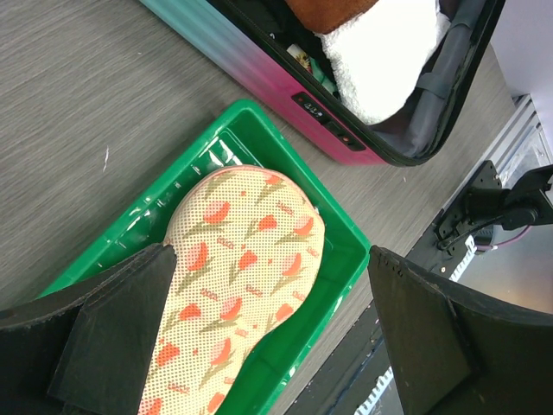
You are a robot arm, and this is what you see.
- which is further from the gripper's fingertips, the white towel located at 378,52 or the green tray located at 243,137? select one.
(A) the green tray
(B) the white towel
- (B) the white towel
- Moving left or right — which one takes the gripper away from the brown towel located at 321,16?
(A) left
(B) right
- (A) left
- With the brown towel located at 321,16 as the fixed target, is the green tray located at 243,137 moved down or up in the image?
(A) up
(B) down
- (A) up
